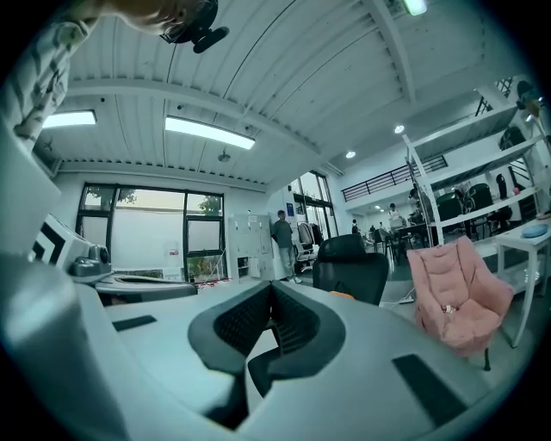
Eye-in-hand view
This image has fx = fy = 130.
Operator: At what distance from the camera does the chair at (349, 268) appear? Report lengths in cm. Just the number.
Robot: 70.0
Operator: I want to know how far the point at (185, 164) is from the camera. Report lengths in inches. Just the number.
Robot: 93.2
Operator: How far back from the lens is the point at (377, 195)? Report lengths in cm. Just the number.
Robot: 430.5
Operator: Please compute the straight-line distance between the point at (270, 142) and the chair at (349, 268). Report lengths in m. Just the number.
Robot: 2.285
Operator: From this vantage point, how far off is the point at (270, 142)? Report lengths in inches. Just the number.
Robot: 84.9
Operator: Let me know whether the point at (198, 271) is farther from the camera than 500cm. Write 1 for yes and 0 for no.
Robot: 0
